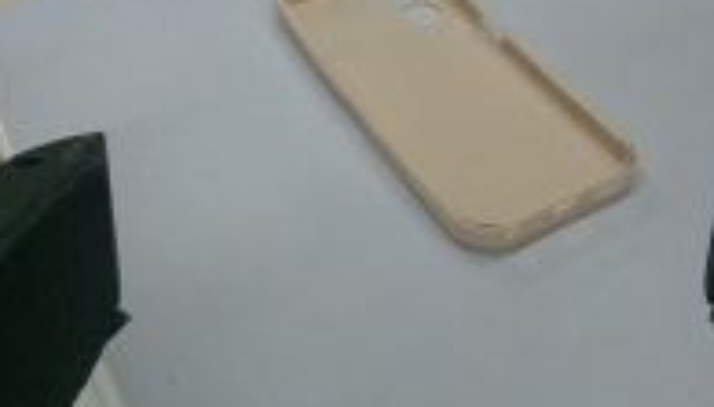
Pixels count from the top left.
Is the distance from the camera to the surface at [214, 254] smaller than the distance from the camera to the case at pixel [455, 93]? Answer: Yes.
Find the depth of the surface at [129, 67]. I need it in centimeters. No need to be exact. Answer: The camera is 34 cm from the surface at [129, 67].
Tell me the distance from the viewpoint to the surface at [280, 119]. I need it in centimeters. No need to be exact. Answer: About 32 cm.
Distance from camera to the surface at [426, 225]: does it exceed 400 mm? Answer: No.
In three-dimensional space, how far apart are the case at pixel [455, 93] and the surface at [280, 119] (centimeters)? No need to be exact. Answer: Best guess: 7 cm.
